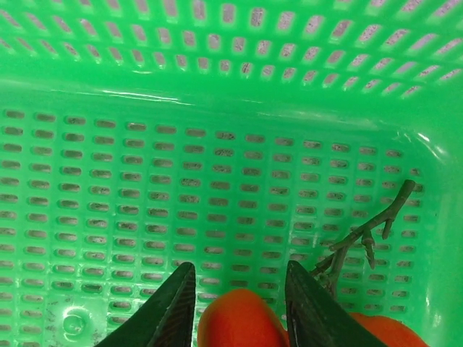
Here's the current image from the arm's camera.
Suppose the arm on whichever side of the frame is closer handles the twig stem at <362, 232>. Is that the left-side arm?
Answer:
no
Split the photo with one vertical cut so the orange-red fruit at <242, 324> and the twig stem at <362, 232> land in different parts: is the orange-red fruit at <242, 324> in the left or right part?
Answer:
left
